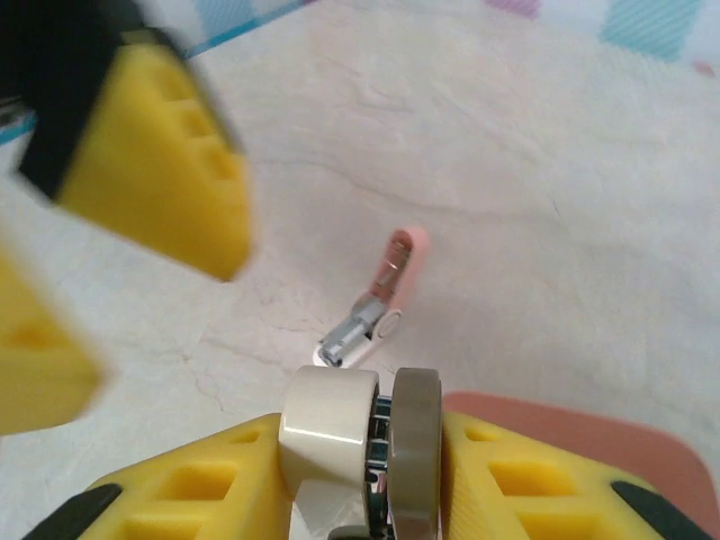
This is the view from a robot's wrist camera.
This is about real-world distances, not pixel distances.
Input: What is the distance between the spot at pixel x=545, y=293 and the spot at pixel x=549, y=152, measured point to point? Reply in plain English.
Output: I get 158 millimeters.
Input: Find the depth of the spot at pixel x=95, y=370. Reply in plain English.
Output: That's 73 millimeters.
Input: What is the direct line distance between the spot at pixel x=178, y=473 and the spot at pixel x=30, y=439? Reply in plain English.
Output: That's roughly 305 millimeters.
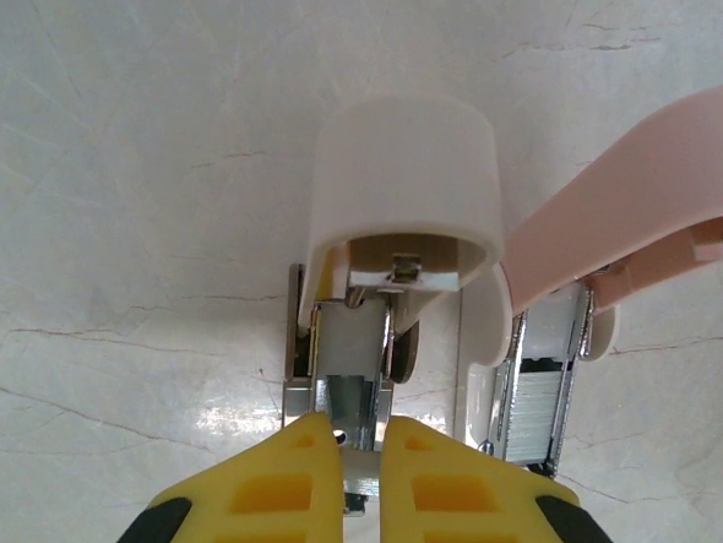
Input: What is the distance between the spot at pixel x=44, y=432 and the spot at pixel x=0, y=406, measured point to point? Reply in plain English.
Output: I get 12 millimeters.
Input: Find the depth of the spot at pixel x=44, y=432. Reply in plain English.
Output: That's 120 millimeters.
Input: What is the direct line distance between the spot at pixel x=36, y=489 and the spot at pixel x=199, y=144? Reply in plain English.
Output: That's roughly 98 millimeters.
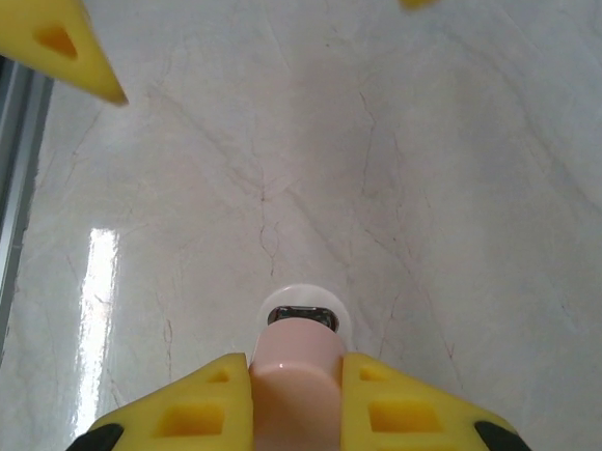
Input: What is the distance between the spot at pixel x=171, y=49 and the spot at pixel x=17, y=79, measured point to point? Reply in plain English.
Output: I get 116 millimeters.
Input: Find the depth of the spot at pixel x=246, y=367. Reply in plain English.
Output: That's 84 millimeters.
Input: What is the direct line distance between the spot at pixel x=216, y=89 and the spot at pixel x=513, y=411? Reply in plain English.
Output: That's roughly 283 millimeters.
